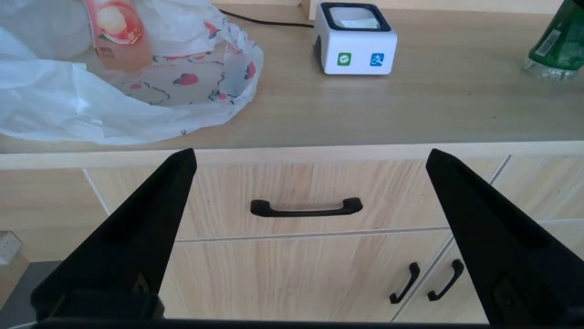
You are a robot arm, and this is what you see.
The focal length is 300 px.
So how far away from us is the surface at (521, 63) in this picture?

47.8 cm

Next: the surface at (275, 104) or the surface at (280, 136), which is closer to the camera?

the surface at (280, 136)

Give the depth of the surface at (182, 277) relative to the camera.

42.6 cm

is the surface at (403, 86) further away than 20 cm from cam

yes

